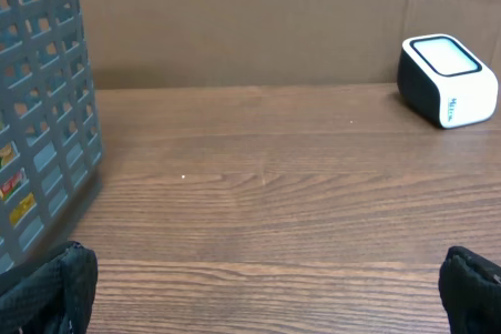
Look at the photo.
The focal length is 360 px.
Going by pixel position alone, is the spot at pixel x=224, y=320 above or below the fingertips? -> below
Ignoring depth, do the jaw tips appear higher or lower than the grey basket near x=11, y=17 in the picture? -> lower
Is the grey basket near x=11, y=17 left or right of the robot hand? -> left
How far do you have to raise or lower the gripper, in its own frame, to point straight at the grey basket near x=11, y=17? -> 1.5 inches up
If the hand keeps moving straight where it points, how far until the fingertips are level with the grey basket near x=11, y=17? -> approximately 6.9 inches
